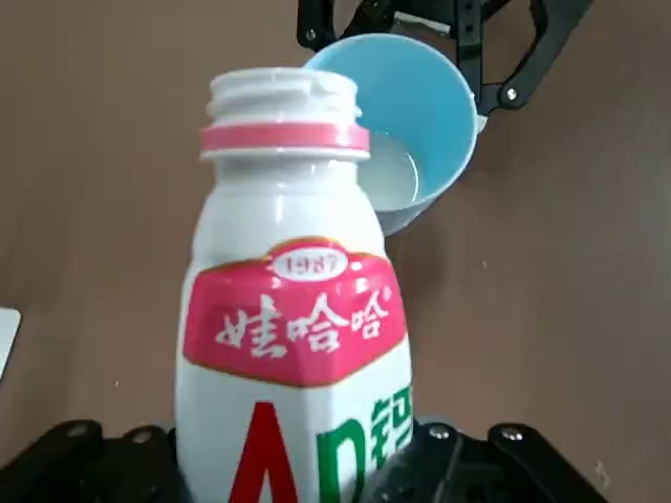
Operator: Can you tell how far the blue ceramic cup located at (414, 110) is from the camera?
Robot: about 0.199 m
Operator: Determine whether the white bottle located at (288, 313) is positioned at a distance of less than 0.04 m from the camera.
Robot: no
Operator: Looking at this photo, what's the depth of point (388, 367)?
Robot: about 0.085 m
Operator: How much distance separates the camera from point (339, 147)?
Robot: about 0.082 m
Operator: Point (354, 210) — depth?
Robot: about 0.084 m
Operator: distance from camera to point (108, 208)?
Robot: about 0.243 m
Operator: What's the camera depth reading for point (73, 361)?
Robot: about 0.225 m
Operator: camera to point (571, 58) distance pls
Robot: about 0.257 m
